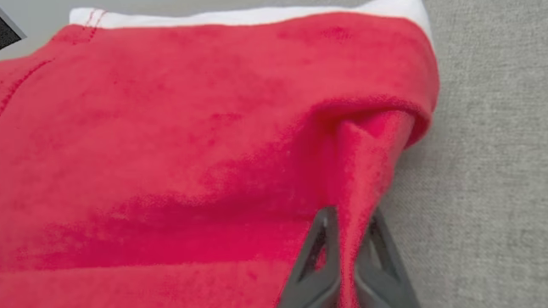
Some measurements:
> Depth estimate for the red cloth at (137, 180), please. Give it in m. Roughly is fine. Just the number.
0.12
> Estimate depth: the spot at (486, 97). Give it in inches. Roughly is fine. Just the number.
5
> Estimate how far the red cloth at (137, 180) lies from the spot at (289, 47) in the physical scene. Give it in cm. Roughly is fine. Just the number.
5
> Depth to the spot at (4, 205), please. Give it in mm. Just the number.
124
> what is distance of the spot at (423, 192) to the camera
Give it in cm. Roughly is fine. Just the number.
12
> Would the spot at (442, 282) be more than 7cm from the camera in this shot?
yes
